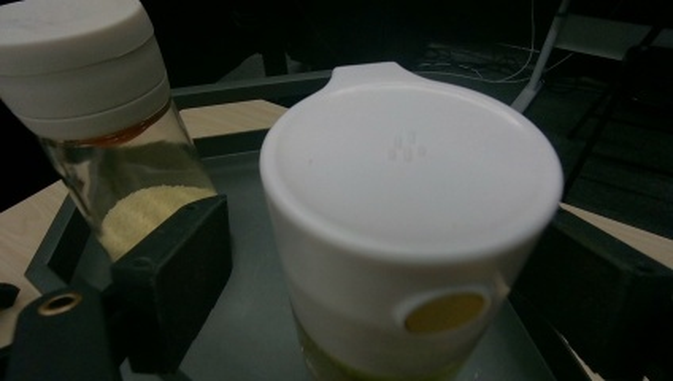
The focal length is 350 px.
1. Depth reading at point (534, 75)? I need it in feet.
Roughly 6.8 feet.
2. Please compare point (605, 192) and point (611, 24) and say which is nearer to the camera.
Point (605, 192).
3. Measure how far point (576, 146) and point (546, 99) are from each other. I need it in feet.
Roughly 1.5 feet.
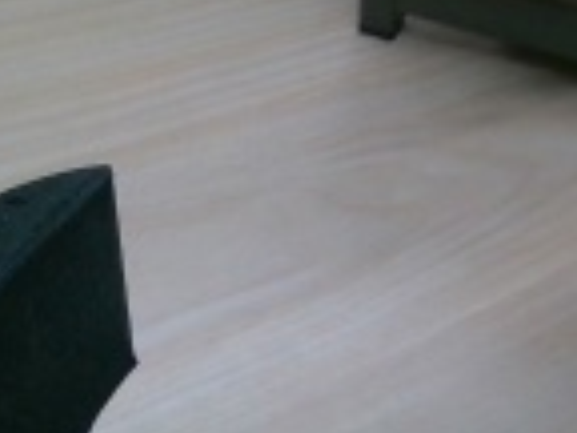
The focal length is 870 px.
4. Depth reading at point (350, 118)? I need it in feet.
Roughly 1.0 feet.
5. Please compare point (434, 382) and point (66, 102) and say which is nearer to the camera.
Point (434, 382).
6. Measure how far point (350, 118) and point (66, 102) are from each other. I need it in feet.
Roughly 0.3 feet.
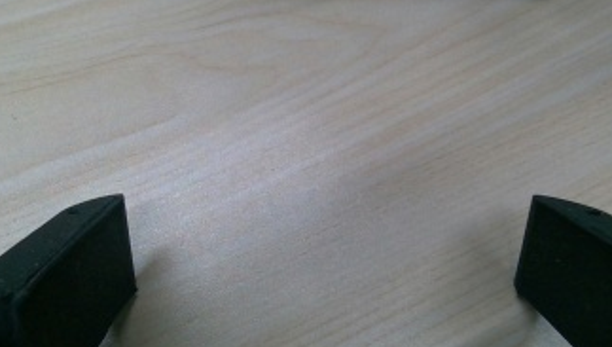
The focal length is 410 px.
7. Depth reading at point (408, 179)? I need it in feet.
Roughly 0.5 feet.
8. Please compare point (266, 78) and point (72, 186) and say which is nearer to the camera.
Point (72, 186).
9. Measure how far point (36, 31) and point (71, 279) are from each other. I need it in feet.
Roughly 0.5 feet.
